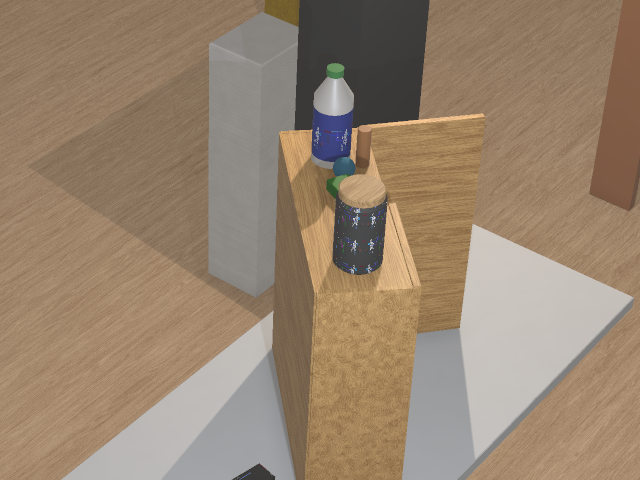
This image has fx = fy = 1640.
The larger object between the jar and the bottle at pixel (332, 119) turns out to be the bottle.
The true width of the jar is 0.08 m.
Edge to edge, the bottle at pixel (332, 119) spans 0.07 m.
